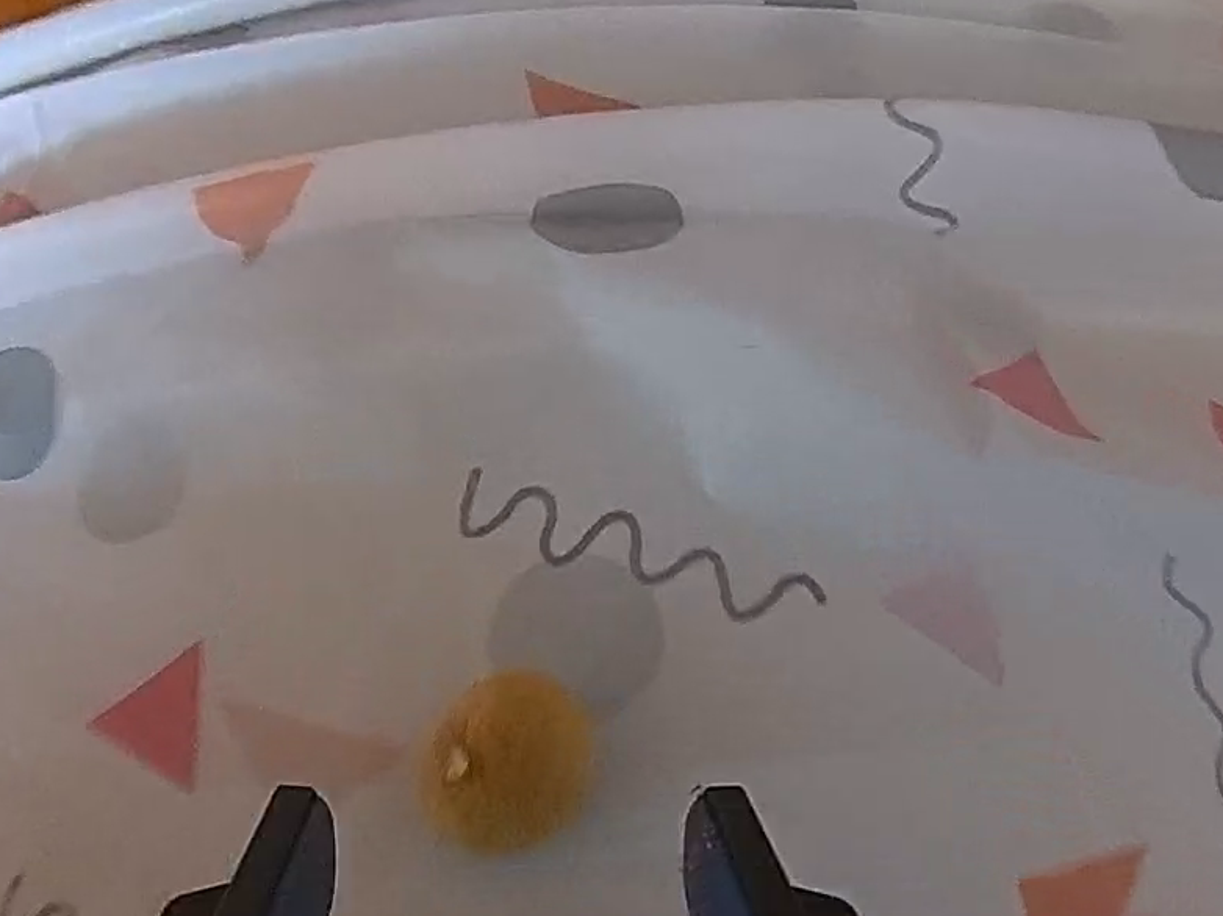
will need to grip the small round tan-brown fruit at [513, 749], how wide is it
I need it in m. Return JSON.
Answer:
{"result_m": 0.025}
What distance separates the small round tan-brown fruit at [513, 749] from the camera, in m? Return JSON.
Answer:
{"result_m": 0.138}
